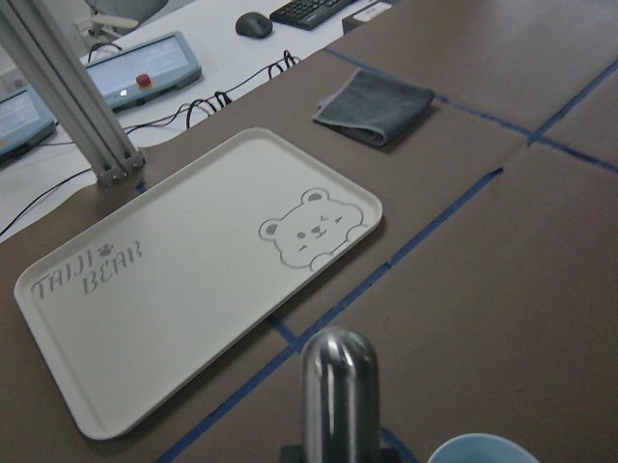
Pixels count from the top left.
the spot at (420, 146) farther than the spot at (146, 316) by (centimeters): 7.5
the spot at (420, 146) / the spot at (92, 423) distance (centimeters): 43.4
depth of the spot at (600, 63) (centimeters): 55.4
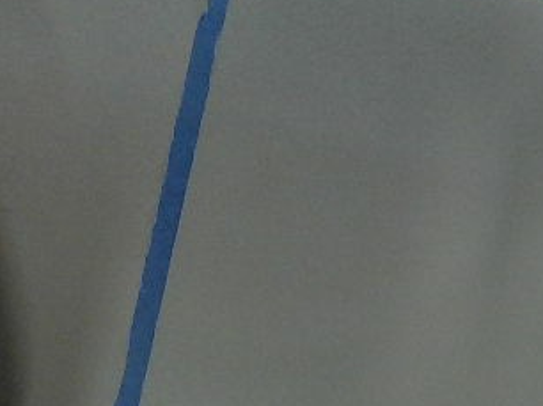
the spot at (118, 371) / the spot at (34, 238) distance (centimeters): 6.3
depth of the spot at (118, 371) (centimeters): 33.4
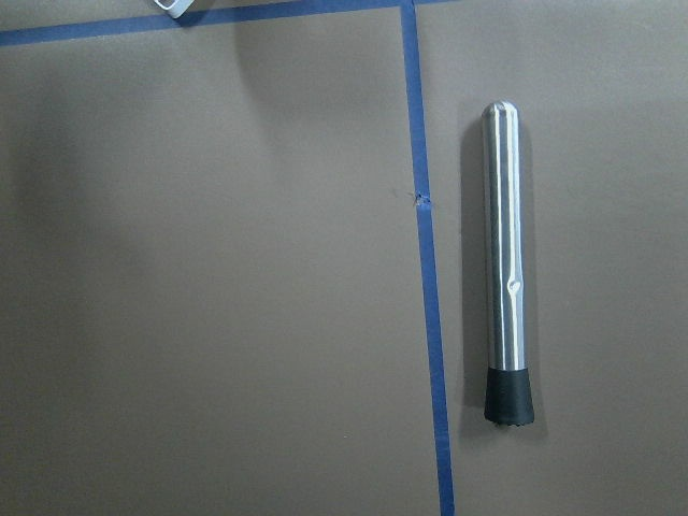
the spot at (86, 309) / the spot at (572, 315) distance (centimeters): 33.3
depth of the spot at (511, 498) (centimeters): 34.9
